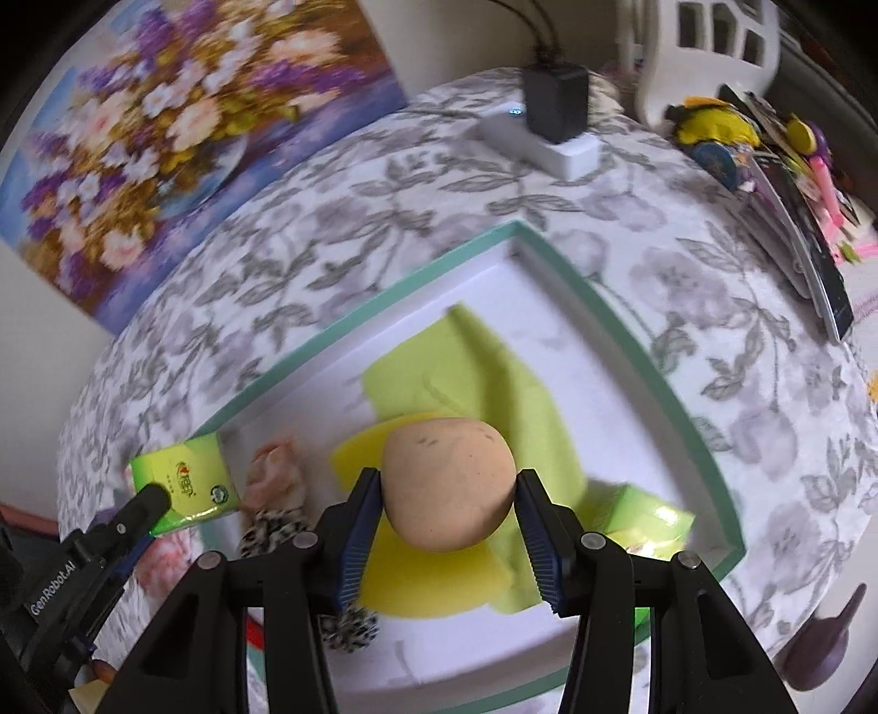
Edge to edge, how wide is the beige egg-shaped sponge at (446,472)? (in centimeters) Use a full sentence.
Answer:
For the beige egg-shaped sponge at (446,472), the width is 4.5 cm.
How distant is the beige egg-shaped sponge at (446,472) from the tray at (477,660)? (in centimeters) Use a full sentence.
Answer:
Going straight from the tray at (477,660) to the beige egg-shaped sponge at (446,472) covers 13.1 cm.
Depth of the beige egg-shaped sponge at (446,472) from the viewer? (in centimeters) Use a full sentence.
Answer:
In this image, the depth of the beige egg-shaped sponge at (446,472) is roughly 10.6 cm.
